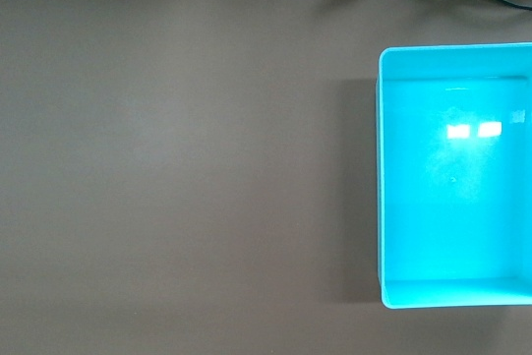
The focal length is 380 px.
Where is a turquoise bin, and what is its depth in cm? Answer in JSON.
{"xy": [477, 126], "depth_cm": 55.6}
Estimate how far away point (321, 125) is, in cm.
56.2
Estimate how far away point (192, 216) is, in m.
0.582
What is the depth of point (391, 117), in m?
0.557
